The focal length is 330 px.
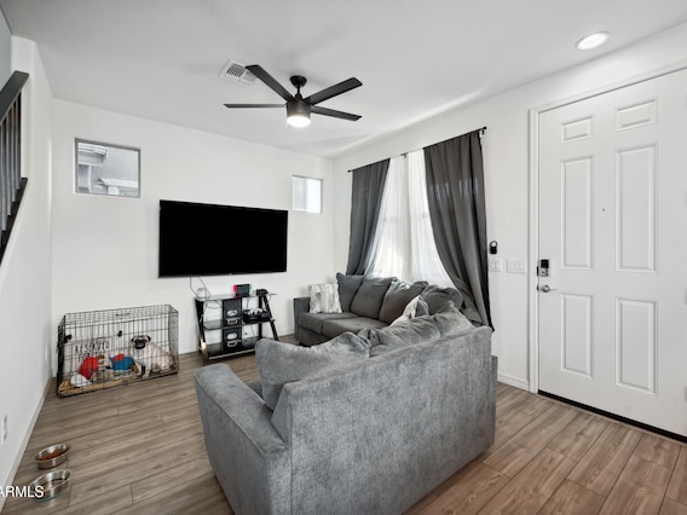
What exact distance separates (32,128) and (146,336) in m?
2.11

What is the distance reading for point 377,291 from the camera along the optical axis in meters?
3.97

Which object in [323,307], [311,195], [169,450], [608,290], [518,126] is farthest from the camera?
[311,195]

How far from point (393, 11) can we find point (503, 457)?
281 cm

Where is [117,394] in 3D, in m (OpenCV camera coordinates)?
(-1.97, 1.20, 2.93)

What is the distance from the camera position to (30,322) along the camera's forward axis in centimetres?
228

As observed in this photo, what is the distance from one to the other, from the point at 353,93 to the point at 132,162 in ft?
8.43

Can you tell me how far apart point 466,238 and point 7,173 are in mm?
3456

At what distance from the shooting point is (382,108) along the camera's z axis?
11.4 ft

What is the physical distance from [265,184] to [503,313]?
337 centimetres

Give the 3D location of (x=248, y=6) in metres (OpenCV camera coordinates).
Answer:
(-0.58, -1.53, 2.03)

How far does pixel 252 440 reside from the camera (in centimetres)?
122

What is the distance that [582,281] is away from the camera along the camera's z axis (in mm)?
2653

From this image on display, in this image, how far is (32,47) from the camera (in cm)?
239

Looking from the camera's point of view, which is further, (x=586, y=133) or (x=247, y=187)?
(x=247, y=187)

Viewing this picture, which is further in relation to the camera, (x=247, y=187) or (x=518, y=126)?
(x=247, y=187)

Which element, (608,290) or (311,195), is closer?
(608,290)

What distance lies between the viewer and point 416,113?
3.60 meters

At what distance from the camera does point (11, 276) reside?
5.92 ft

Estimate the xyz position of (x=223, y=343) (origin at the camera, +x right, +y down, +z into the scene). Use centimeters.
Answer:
(-141, 101, 392)

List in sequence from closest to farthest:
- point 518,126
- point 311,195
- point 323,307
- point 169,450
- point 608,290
point 169,450
point 608,290
point 518,126
point 323,307
point 311,195

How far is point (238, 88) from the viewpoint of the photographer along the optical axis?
9.96ft

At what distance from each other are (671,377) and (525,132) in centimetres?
214
